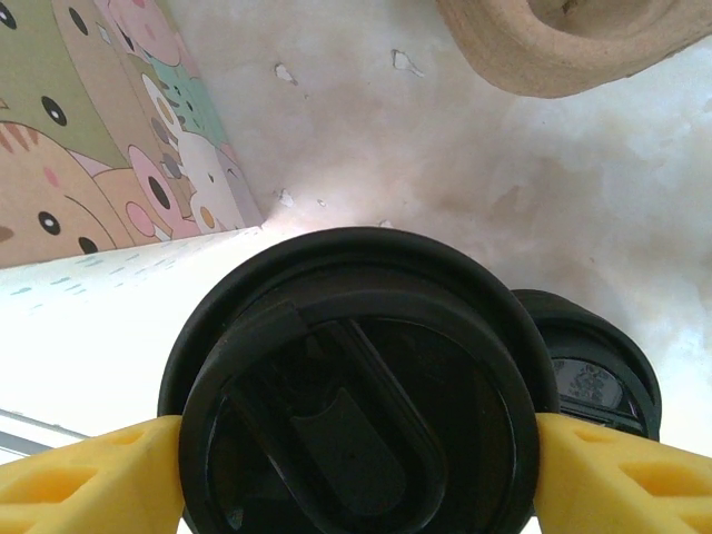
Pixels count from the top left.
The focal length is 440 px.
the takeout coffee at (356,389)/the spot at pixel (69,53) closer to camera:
takeout coffee at (356,389)
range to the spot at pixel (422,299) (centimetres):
7.5
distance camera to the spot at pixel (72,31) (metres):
0.102
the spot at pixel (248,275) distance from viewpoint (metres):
0.090
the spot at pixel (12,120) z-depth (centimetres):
7.3
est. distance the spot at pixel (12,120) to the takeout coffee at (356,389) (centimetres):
7.4
